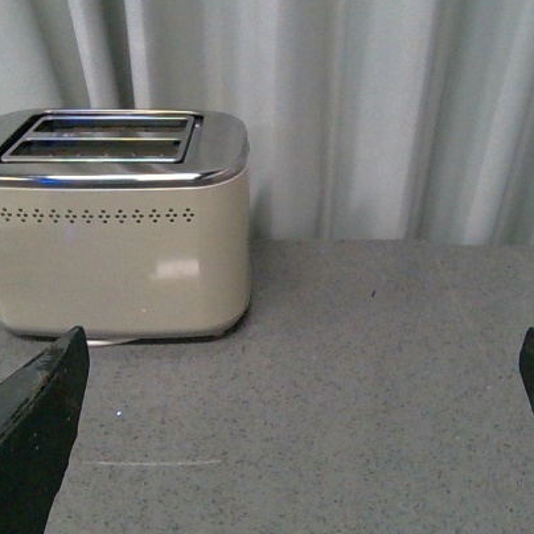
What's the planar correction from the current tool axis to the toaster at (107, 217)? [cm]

12.3 cm to the left / 13.7 cm down

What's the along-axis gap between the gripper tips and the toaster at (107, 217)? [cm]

29.1 cm

